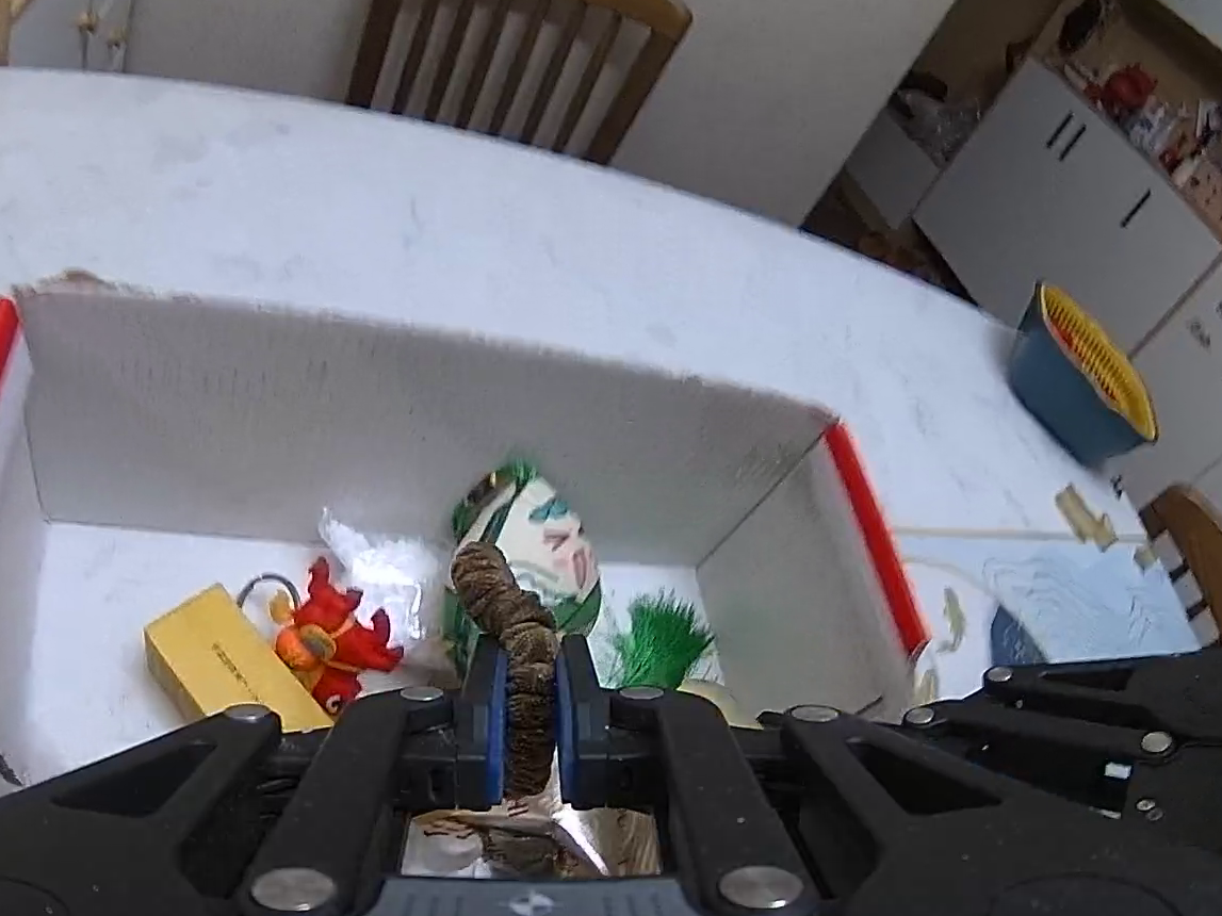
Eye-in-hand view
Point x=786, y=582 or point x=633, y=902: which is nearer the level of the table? Point x=786, y=582
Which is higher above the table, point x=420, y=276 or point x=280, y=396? Point x=280, y=396
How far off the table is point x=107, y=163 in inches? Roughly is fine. 0 inches
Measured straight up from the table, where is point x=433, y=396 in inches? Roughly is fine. 3 inches
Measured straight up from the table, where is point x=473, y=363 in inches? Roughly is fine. 4 inches
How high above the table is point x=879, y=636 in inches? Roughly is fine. 4 inches
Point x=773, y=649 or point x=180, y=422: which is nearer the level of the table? Point x=773, y=649
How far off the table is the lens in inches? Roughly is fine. 10 inches
